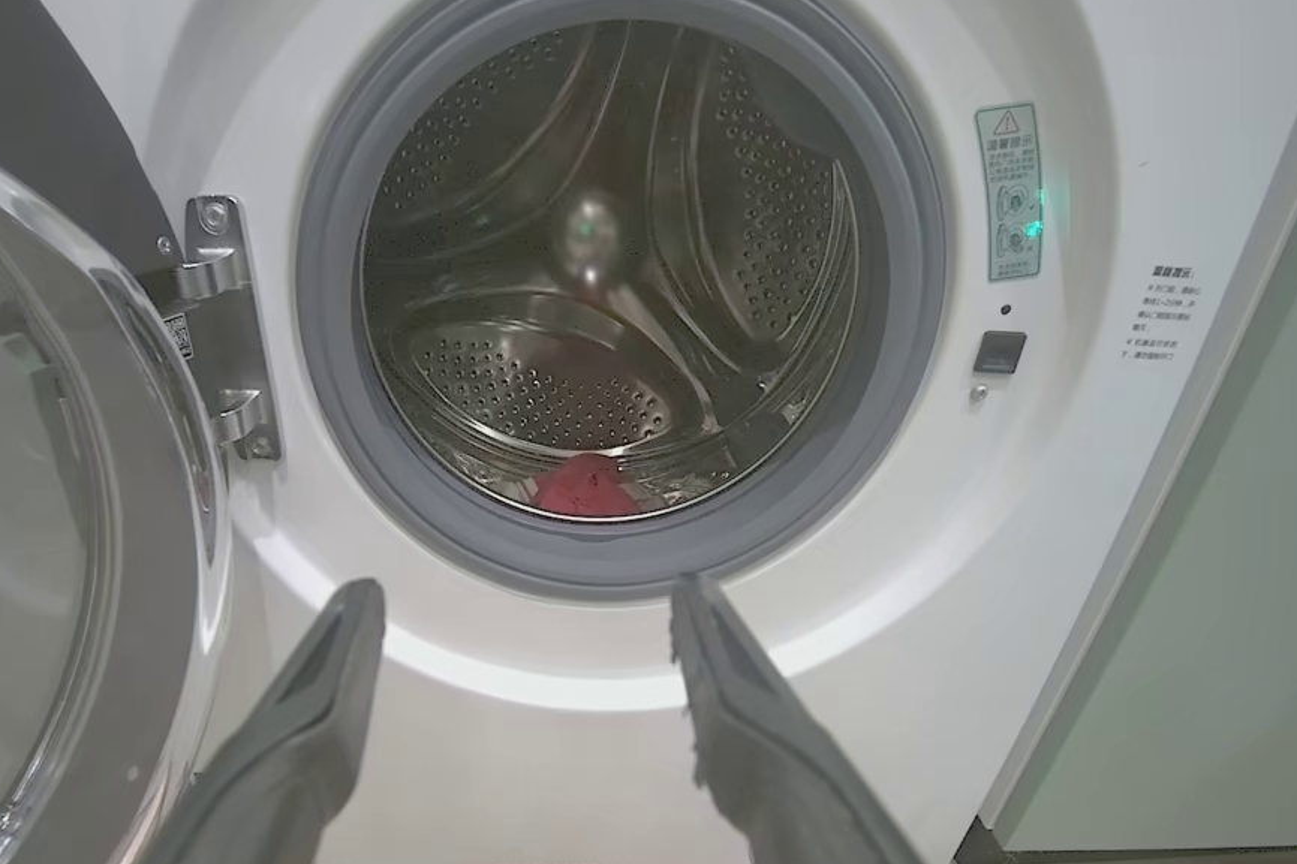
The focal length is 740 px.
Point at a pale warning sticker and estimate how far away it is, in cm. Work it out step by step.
Pixel: (1007, 190)
Endpoints: (1005, 105), (1020, 278)
Size in the image = √((1020 − 1005)² + (278 − 105)²) = 174 px
Actual size ≈ 8.2 cm
Distance from the camera = focal length × actual size ÷ size in the image = 740 × 8.2 ÷ 174 = 34.9 cm
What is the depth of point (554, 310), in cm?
78.4
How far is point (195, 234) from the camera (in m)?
0.365
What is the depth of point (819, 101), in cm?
35.1
